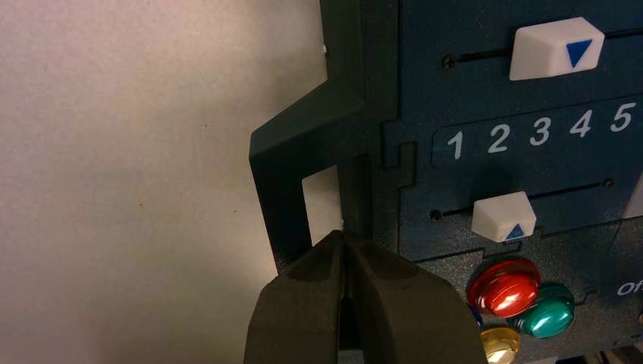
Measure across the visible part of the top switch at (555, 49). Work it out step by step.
Physical size ≈ 1.5 cm
Opposite edges: (550, 23), (560, 74)
Apparent size = √((560 − 550)² + (74 − 23)²) = 52 px
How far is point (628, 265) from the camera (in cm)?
15.4
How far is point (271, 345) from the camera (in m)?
0.069
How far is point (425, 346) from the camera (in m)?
0.069
